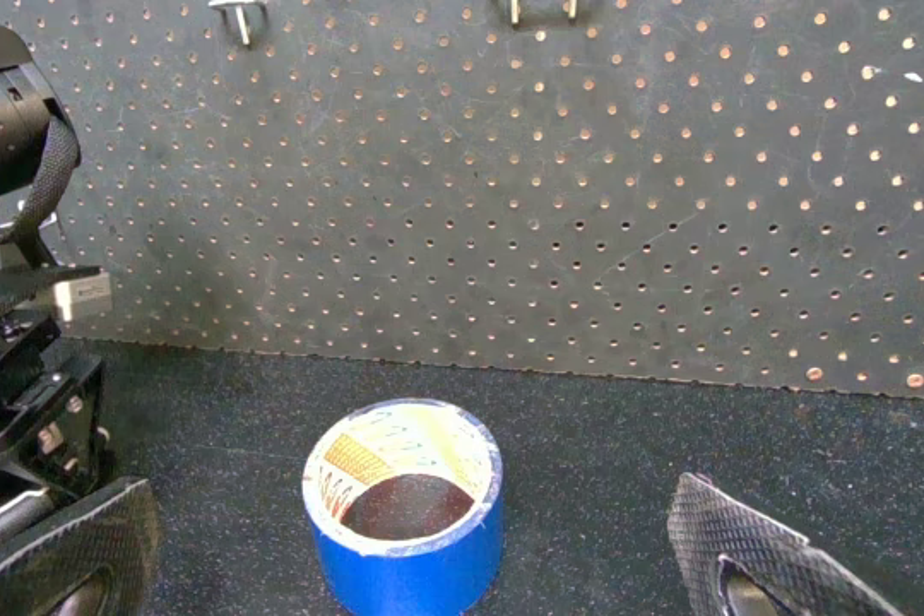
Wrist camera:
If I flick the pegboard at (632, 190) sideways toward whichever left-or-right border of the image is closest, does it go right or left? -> right
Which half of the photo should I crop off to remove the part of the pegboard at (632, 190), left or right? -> right
